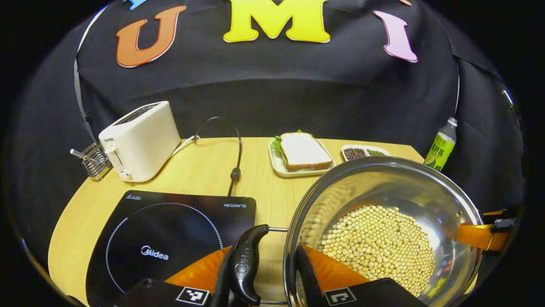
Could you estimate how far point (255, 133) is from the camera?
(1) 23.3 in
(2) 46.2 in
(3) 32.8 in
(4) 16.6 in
(1) 23.3 in
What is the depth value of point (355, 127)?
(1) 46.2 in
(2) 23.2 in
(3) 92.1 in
(2) 23.2 in
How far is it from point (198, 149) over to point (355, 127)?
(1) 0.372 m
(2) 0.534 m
(2) 0.534 m
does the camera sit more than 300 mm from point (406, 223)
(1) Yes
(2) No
(2) No
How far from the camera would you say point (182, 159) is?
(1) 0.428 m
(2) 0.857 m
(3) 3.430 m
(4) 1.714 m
(1) 0.428 m
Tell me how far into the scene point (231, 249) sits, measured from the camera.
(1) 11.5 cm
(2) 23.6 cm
(1) 11.5 cm
